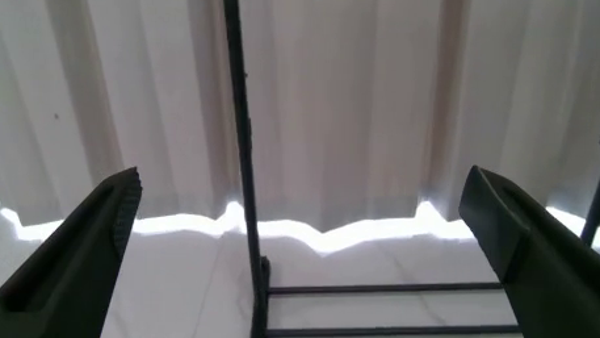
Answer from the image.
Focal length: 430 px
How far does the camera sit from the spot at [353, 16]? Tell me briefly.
Relative to the camera, the spot at [353, 16] sits at a depth of 110.8cm.
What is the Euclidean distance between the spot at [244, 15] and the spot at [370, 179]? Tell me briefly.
The spot at [244, 15] and the spot at [370, 179] sit about 58.9cm from each other.
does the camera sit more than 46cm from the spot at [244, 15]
yes
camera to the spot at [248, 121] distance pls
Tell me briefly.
The range from the camera to the spot at [248, 121] is 81.0cm.
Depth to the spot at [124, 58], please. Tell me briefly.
Relative to the camera, the spot at [124, 58] sits at a depth of 114.3cm.
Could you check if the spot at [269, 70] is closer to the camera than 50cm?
no
